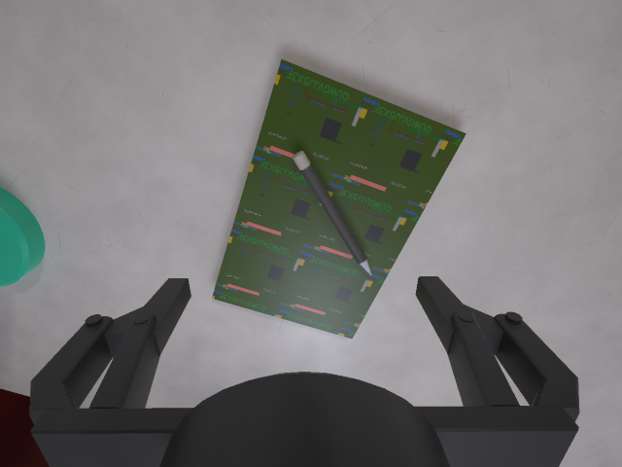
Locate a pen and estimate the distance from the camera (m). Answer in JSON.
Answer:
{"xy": [330, 208], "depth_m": 0.235}

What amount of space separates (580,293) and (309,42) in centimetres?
31.0

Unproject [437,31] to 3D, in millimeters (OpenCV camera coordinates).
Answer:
(80, -127, 206)

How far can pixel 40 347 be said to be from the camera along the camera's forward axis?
31.3 cm

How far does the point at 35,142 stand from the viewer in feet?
0.754

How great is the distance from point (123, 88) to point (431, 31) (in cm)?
20.5

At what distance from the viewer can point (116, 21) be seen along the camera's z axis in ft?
0.656

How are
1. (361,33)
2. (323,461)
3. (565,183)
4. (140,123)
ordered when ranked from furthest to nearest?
(565,183), (140,123), (361,33), (323,461)

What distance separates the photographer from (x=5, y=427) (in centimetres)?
46.0

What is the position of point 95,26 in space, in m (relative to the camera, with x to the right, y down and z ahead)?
(-0.137, -0.131, 0.201)

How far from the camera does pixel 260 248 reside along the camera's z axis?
0.258 m

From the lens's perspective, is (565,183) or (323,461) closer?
(323,461)

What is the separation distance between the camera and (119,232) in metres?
0.261

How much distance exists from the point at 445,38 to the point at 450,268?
0.173 meters

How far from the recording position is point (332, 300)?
0.280 metres

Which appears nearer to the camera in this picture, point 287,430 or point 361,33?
point 287,430

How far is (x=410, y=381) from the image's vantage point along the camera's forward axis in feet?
1.109

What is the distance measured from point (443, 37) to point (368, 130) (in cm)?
7.2

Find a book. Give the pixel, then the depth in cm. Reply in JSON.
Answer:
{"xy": [363, 181], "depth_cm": 23.6}
